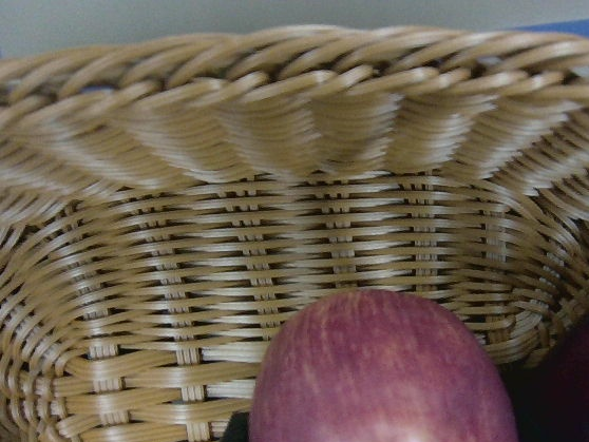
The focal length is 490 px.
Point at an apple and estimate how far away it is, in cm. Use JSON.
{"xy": [381, 406], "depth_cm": 12.0}
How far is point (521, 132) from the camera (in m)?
0.144
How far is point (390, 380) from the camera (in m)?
0.124
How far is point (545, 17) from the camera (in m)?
0.185
